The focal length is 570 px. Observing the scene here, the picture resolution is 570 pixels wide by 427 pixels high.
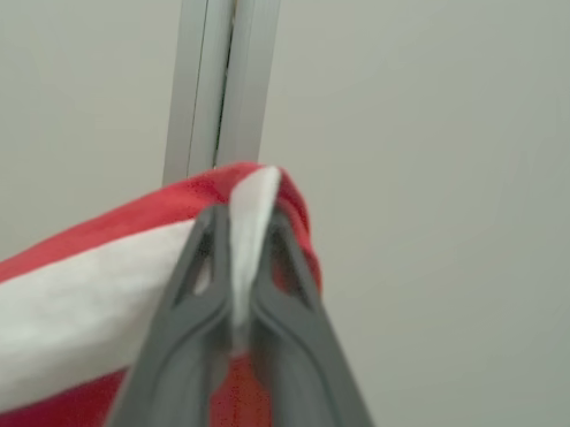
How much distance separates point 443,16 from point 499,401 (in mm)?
269

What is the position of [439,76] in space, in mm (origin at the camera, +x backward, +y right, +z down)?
(-386, 105, -94)

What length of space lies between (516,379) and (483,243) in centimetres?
9.8

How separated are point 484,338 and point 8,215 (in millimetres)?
366

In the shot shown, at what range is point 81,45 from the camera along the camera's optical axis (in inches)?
16.31

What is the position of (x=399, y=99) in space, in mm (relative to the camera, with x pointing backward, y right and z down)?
(-391, 78, -79)

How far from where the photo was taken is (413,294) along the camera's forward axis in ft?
1.324

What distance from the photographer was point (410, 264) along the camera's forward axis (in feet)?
1.315

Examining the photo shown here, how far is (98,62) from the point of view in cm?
41.4

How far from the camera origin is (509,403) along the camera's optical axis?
40.5 centimetres

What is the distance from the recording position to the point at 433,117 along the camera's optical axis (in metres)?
0.389

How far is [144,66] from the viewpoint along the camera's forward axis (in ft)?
1.348

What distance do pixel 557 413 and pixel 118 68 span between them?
399 millimetres

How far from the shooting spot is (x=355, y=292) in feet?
1.340

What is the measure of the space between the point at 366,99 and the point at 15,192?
0.910ft

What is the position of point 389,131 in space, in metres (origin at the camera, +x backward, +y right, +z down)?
(-0.393, 0.072, -0.057)

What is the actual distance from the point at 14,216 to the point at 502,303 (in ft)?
1.206

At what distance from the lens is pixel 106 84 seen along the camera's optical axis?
1.359 feet
